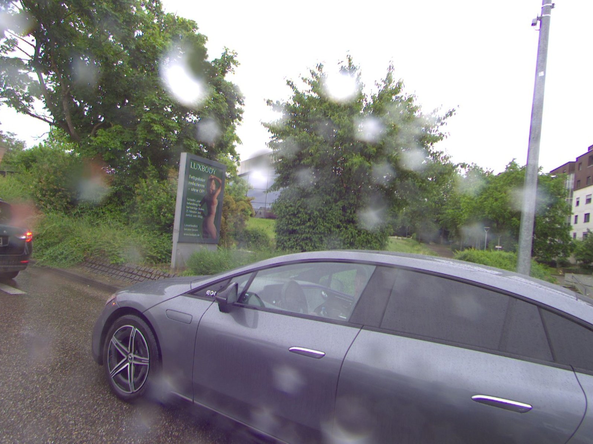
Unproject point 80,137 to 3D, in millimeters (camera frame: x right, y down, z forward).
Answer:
(-7044, -2636, 11577)

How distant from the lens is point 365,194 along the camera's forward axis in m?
7.72

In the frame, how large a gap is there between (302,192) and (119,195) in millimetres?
6412

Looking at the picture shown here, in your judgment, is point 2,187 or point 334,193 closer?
point 334,193

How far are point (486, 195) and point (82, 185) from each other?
133ft

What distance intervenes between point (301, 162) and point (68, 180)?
802 centimetres

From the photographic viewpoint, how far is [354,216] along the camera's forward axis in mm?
7465

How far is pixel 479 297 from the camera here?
6.39 feet

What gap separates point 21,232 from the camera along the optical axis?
5.75 metres

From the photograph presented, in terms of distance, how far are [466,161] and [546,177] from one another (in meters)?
39.7

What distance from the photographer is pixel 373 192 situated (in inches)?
304

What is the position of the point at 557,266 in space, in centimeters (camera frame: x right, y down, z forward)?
(4385, 735, 6403)

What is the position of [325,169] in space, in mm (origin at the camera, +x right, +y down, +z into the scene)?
(596, -1045, 7618)

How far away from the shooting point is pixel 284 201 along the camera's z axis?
8.20 meters

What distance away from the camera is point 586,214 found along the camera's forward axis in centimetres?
5762

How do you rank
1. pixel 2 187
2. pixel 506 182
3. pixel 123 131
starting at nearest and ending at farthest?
pixel 123 131
pixel 2 187
pixel 506 182

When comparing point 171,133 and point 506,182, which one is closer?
point 171,133

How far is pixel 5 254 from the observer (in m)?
5.55

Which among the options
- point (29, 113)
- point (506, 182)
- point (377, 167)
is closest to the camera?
point (377, 167)

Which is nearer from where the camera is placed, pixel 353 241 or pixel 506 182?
pixel 353 241

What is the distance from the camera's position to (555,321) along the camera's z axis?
1.90 meters

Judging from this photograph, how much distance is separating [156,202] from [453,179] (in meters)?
7.15

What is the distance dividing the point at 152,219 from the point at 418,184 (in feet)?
21.7
